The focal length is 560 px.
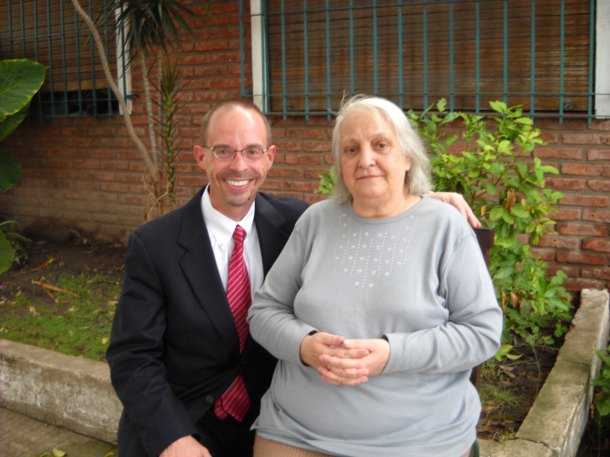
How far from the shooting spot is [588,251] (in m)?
4.03

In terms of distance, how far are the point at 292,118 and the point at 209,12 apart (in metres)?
1.11

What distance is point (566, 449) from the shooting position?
2.44 metres

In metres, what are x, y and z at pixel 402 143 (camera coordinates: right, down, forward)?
(0.33, -0.29, 1.91)

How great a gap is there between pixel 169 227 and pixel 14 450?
1.94m

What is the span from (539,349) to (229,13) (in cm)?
378

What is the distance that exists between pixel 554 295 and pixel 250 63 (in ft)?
10.7

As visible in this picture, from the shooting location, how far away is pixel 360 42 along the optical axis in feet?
15.4

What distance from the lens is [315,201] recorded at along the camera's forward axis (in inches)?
196

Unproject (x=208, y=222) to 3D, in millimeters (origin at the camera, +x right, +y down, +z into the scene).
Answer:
(-390, -22, 2275)

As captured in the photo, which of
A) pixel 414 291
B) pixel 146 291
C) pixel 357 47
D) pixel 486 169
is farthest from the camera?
pixel 357 47

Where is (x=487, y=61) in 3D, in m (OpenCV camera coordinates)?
(1.39, -1.28, 4.29)

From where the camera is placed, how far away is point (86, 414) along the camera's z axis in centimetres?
326

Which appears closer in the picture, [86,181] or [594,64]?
[594,64]

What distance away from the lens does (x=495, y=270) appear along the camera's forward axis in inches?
121

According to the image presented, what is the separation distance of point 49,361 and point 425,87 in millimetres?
3271

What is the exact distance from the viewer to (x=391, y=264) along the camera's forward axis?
1798 mm

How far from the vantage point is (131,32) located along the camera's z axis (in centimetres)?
463

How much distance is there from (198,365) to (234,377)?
0.49ft

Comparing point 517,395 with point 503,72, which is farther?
point 503,72

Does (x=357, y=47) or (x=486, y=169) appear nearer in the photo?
(x=486, y=169)

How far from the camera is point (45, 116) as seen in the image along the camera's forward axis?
21.0ft

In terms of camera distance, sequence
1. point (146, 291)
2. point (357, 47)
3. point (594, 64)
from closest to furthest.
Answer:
point (146, 291) → point (594, 64) → point (357, 47)
